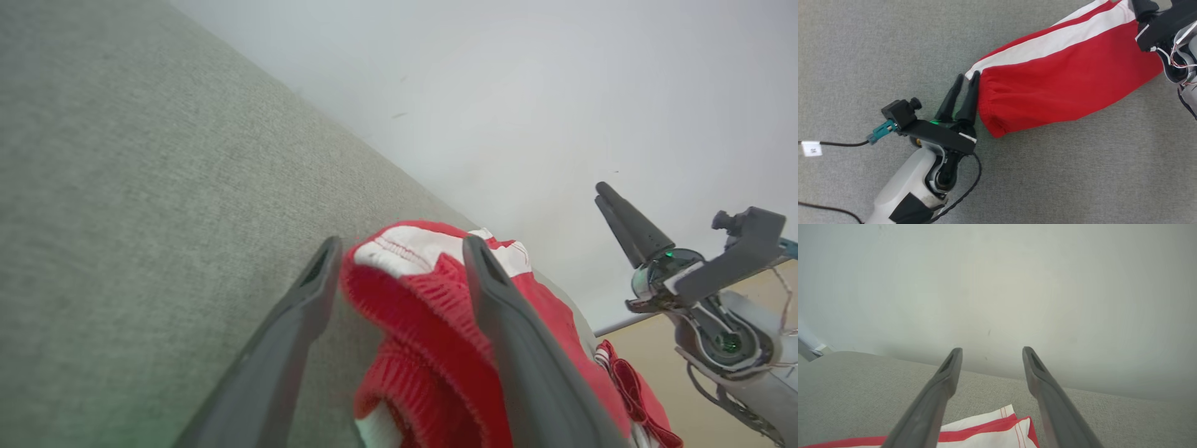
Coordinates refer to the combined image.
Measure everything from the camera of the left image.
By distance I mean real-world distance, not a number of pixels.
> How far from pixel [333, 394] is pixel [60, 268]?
8.6 centimeters
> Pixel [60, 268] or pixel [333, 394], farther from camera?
pixel [333, 394]
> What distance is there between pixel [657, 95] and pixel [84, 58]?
59.4 centimeters
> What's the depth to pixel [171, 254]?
9.1 centimeters
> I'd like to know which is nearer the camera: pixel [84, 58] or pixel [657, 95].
pixel [84, 58]
